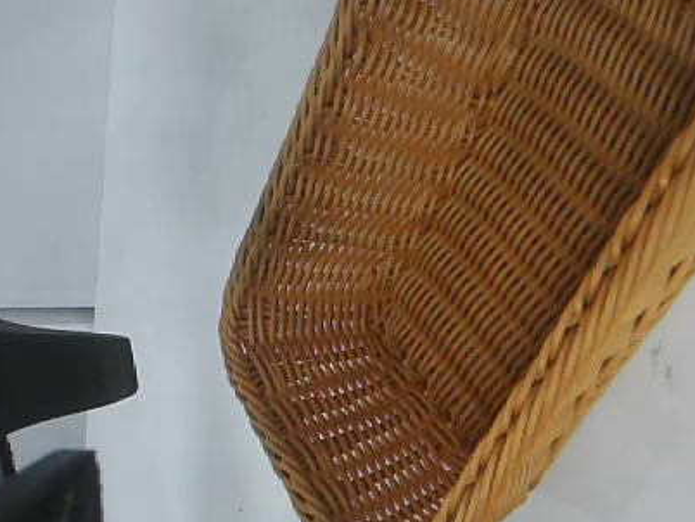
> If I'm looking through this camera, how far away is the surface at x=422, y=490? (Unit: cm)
Around 38.2 centimeters
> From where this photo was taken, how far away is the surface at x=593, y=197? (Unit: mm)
Around 355 millimeters
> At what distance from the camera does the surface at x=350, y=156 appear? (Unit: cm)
Around 39.9 centimeters
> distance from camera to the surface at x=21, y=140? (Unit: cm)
Around 78.3 centimeters
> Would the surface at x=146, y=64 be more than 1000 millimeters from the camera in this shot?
No
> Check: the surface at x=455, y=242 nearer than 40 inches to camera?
Yes
